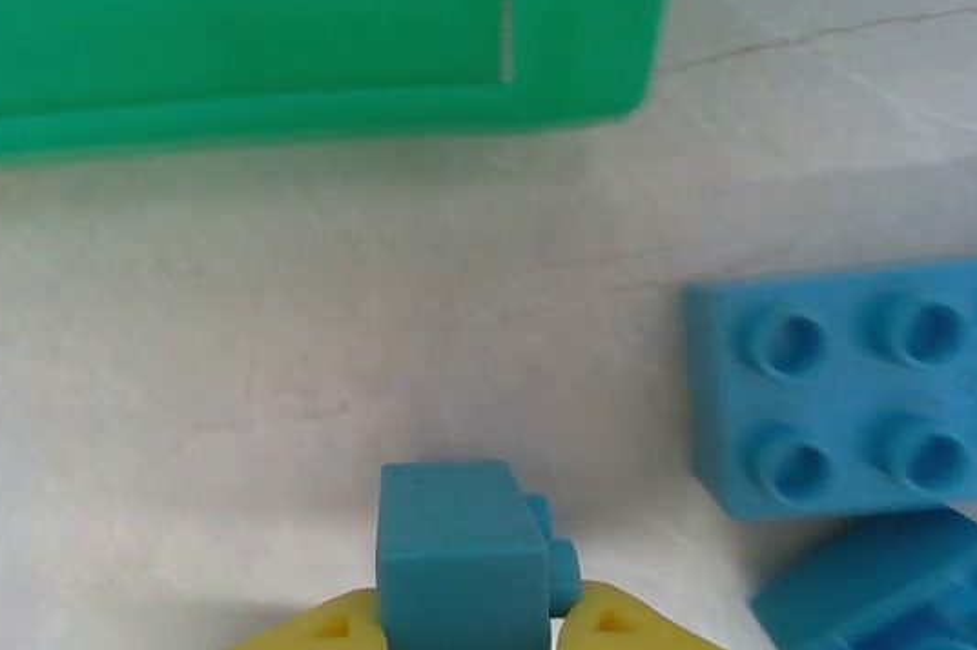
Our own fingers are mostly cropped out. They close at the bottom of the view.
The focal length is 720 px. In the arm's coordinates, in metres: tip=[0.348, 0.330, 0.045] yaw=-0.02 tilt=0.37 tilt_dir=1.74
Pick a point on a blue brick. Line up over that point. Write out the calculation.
Blue brick: pixel (460, 561)
Going straight down, the gripper lands at: (471, 632)
Error right in the image ≈ 0.000 m
Error up in the image ≈ 0.013 m
Image right, in the arm's axes = (cos(yaw), sin(yaw)) = (cos(-0.02), sin(-0.02)) = (1.000, -0.020)
Image up, in the arm's axes = (-sin(yaw), cos(yaw)) = (0.020, 1.000)
Move = error right * image right + error up * image up = 0.000 * (1.000, -0.020) + 0.013 * (0.020, 1.000) = (0.000, 0.013) m
Target = tip + move = (0.348, 0.330) + (0.000, 0.013) = (0.348, 0.343) m
Distance to move = sqrt(0.000^2 + 0.013^2) = 0.013 m
Lined up before moving (within 0.02 m)? 0.013 < 0.02, so yes
